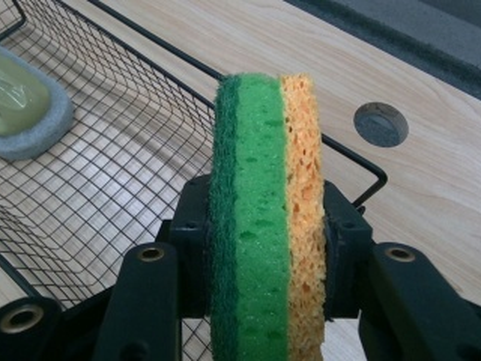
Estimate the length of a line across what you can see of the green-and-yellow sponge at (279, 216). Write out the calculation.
Actual size ≈ 2.7 cm
Edges: (211, 216), (323, 216)
Size in the image = 323 - 211 = 112 px
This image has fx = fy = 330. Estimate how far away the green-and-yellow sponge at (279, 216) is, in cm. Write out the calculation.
Distance = focal length × actual size / size in the image = 330 × 2.7 / 112 = 8.0 cm
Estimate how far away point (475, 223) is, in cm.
25.6
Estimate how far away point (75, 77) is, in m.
0.308
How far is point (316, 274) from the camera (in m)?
0.074
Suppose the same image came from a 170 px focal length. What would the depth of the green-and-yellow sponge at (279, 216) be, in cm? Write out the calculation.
Distance = focal length × actual size / size in the image = 170 × 2.7 / 112 = 4.1 cm
